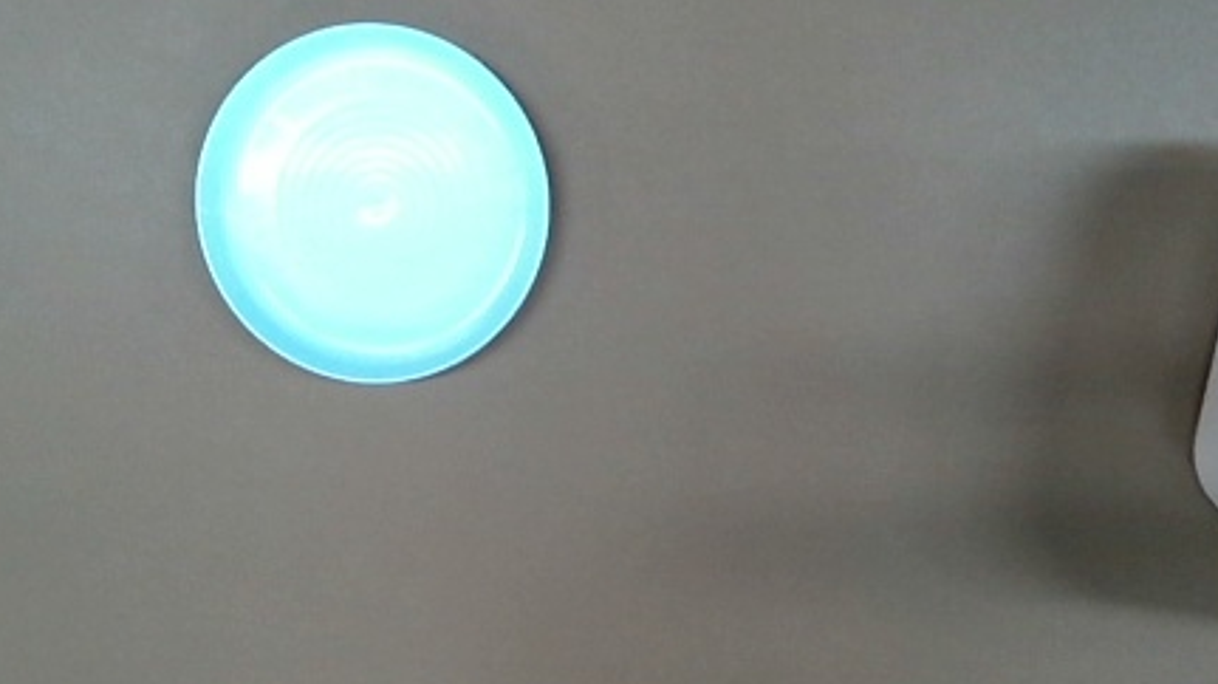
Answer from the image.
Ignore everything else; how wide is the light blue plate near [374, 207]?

7.3 inches.

